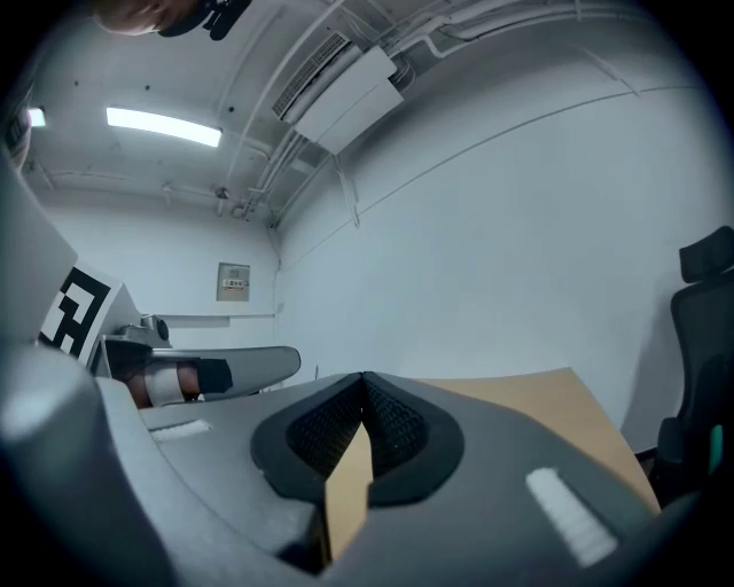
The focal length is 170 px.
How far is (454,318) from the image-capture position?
884mm

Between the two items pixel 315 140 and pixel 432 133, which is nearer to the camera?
pixel 432 133

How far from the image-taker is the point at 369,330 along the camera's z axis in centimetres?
127.9

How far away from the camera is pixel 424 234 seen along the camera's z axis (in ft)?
3.362

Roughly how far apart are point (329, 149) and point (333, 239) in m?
0.855

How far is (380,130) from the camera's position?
51.77 inches

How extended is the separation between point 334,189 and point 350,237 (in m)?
0.670

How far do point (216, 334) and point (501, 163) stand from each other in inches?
124.08

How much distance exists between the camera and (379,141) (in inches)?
51.77

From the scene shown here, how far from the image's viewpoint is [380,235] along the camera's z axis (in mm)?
1259

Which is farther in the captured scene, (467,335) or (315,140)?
(315,140)

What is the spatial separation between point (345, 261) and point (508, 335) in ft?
4.175

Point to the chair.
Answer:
[702, 334]

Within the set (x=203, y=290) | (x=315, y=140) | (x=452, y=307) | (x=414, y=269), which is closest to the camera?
(x=452, y=307)

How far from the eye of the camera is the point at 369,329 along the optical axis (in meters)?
1.280

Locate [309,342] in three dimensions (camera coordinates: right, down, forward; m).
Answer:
(-0.626, 0.592, 1.847)

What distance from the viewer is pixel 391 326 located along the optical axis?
1.157 m

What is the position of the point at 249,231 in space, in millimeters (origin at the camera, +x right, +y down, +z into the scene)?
(-1733, -877, 2254)
